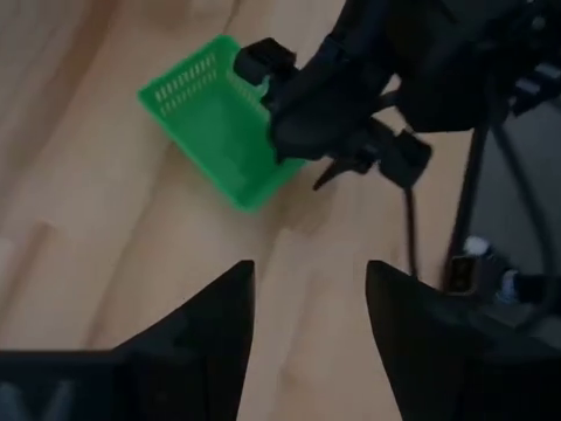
Input: So how far away from us is the surface at (207, 26) in this picture? Give it in m. Tell me briefly.
Output: Close to 0.438 m.
Input: Camera-to-surface at (459, 290) range? Give it in m. Answer in a sentence.
Output: It's 0.397 m away.
Input: 0.8 m: is the surface at (115, 190) farther than that from the camera? Answer yes or no.
Output: no
Input: Which one is deeper in the image, the surface at (109, 164) or the surface at (560, 160)? Answer in a sentence.
Output: The surface at (560, 160) is the farther one.
Input: Need depth of the surface at (334, 145) from the camera. Give it in m. Tell me briefly.
Output: About 0.256 m.
